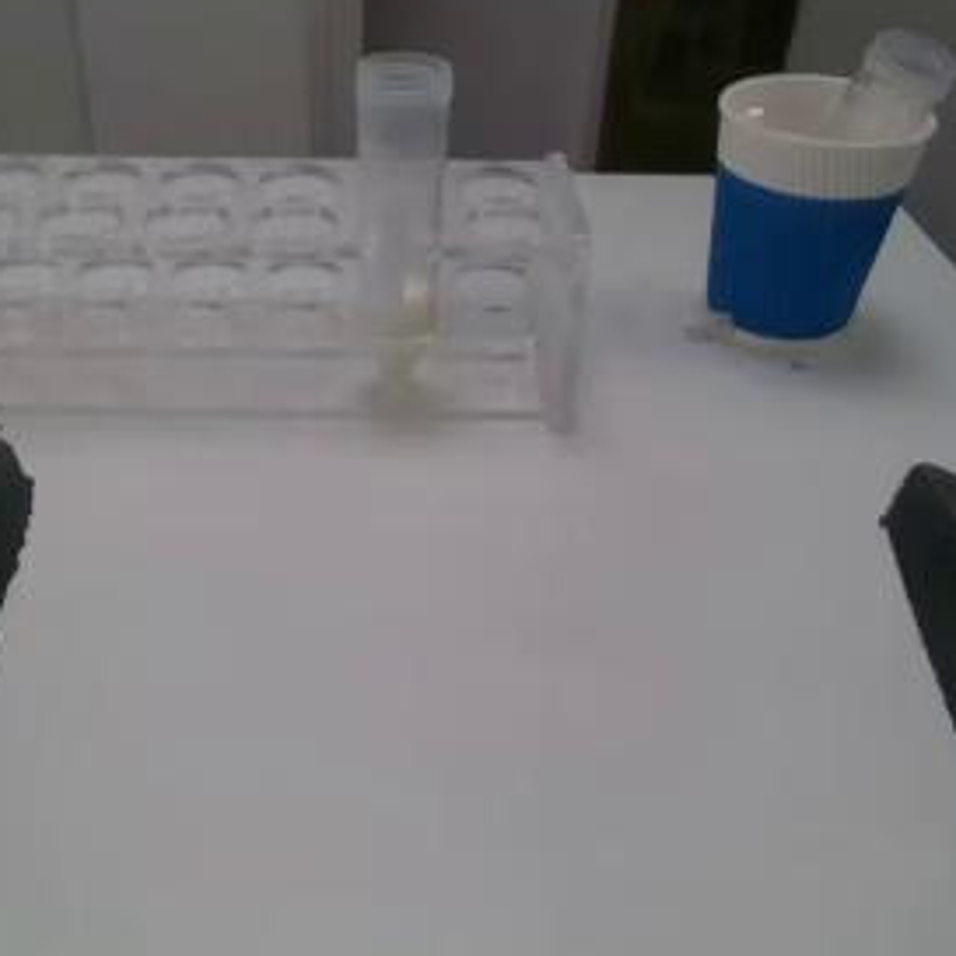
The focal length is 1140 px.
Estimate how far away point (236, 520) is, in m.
0.37
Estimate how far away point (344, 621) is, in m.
0.33
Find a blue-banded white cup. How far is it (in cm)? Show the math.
Location: (810, 183)
Opposite edges: (734, 335), (843, 77)
Span in pixels = sqrt((843 - 734)^2 + (335 - 77)^2) = 280 px
Physical span: about 10.6 cm
Depth = focal length * physical span / span in pixels = 1140 * 10.6 / 280 = 43.2 cm
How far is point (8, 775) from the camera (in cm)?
29.0
